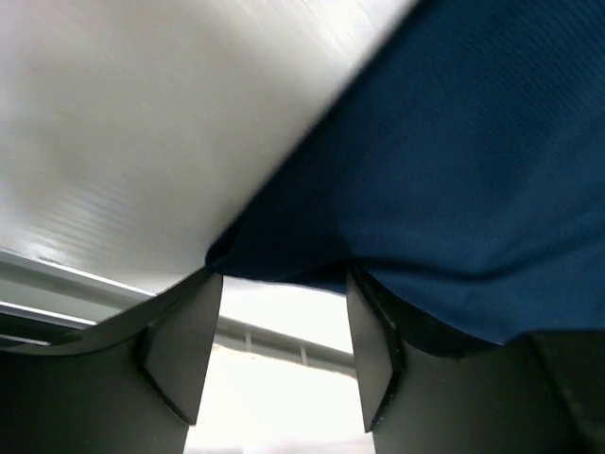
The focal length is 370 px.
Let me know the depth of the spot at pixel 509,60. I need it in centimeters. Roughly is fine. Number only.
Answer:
9
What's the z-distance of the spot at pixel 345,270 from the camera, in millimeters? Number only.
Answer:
150
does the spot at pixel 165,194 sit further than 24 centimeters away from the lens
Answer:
No.
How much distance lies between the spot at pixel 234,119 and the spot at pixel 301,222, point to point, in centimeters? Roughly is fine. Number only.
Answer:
4
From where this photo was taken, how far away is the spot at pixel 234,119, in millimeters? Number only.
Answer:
92
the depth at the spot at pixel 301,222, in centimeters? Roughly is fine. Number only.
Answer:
12
